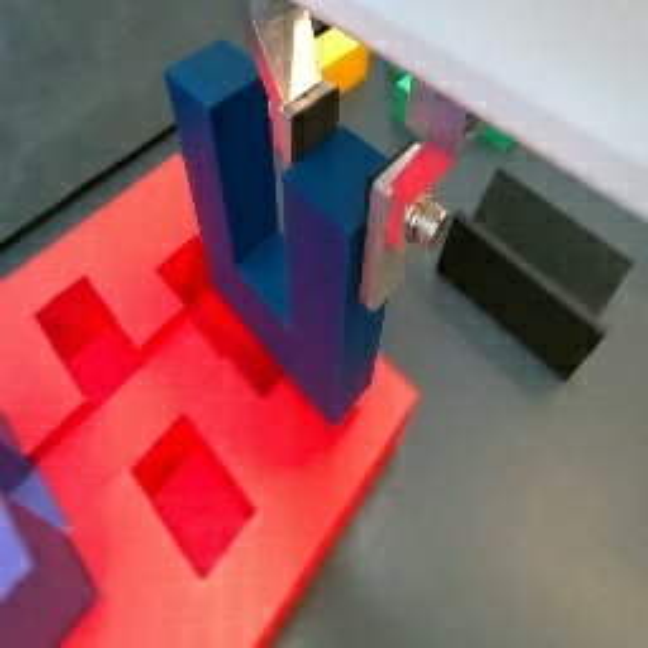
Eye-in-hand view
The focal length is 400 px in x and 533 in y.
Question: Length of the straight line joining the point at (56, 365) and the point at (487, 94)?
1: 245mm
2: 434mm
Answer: 1: 245mm

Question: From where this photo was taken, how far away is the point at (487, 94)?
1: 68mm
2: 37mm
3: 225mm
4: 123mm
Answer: 1: 68mm

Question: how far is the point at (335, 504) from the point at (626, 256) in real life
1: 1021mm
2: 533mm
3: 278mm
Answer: 3: 278mm

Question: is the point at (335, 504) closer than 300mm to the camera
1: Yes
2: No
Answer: 1: Yes

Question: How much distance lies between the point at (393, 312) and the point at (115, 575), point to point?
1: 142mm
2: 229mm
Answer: 2: 229mm

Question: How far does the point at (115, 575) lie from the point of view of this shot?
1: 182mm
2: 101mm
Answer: 1: 182mm

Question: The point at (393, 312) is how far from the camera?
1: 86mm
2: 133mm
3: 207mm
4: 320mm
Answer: 4: 320mm

